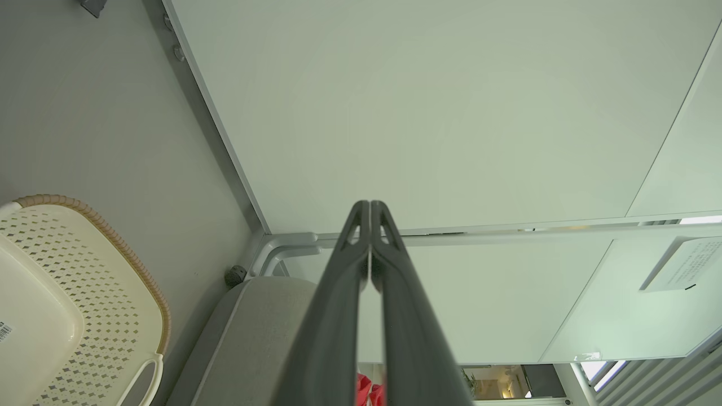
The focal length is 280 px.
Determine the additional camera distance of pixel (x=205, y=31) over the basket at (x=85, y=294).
~17.9 cm.
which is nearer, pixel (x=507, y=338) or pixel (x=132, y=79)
Pixel (x=132, y=79).
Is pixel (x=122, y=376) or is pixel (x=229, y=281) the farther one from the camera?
Pixel (x=229, y=281).
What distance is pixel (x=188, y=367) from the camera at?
~57.4 cm.
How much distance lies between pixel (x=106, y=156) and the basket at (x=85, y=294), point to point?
~24.2 cm.
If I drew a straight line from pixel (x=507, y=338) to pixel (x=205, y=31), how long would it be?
~156.2 cm.
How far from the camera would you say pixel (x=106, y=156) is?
~48.4 cm.
